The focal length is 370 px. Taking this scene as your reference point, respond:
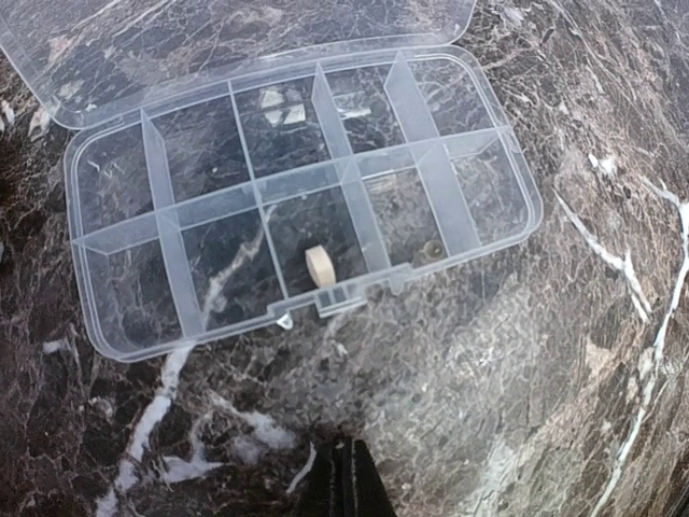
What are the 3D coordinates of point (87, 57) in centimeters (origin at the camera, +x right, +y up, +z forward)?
(-9.5, 7.8, 10.5)

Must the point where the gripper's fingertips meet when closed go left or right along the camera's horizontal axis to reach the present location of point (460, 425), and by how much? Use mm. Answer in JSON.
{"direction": "right", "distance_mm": 36}

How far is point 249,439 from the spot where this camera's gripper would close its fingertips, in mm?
27

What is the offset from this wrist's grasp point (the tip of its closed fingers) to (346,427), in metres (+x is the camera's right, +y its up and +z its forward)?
(0.001, 0.007, 0.005)

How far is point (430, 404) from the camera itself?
0.101m

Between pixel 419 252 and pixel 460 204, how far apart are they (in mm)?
22

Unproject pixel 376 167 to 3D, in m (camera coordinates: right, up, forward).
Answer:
(0.012, 0.028, 0.110)

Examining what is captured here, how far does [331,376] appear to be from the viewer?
0.099m

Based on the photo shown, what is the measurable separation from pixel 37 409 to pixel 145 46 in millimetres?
132

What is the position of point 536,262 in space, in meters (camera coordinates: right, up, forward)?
(0.068, -0.001, 0.112)

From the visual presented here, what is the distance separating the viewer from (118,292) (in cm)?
9.6

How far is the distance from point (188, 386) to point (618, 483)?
0.562 ft

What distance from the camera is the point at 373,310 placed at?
0.103m

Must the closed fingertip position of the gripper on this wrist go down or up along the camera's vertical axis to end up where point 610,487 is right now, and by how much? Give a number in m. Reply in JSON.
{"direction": "down", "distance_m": 0.040}

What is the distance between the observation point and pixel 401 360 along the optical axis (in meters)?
0.102

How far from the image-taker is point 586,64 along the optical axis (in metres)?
0.132

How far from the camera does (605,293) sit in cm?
11.4

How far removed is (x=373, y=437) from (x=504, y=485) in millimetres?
52

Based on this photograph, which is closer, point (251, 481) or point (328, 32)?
point (251, 481)

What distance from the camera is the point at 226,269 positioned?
100 mm

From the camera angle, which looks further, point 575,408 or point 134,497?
point 575,408

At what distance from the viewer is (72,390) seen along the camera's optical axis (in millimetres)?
89

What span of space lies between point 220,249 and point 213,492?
0.072 metres
